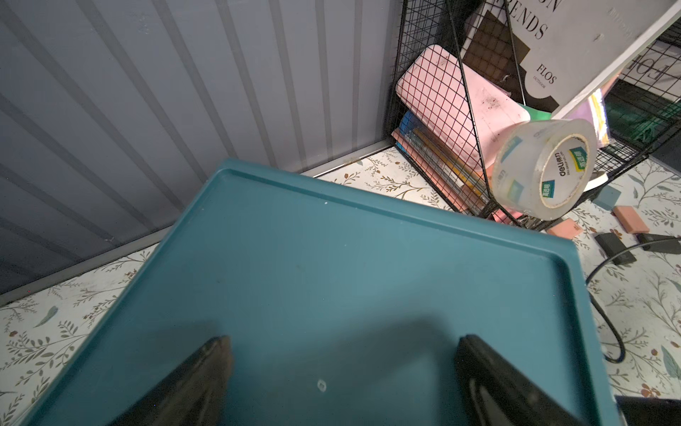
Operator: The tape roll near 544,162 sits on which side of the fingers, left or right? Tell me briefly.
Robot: Right, judging by the image.
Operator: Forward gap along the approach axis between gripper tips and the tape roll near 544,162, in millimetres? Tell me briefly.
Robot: Estimated 188 millimeters.
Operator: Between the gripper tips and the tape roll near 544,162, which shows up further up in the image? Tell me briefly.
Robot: The tape roll near 544,162 is further up in the image.
